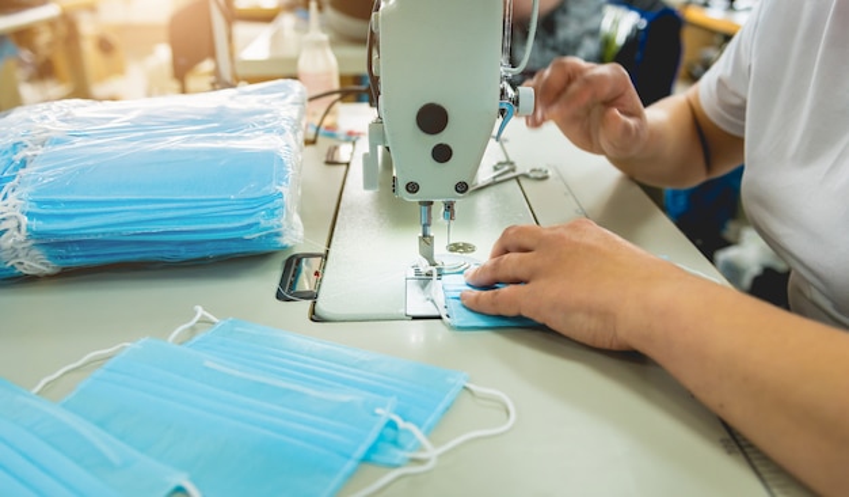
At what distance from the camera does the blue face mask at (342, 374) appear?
50.6 centimetres
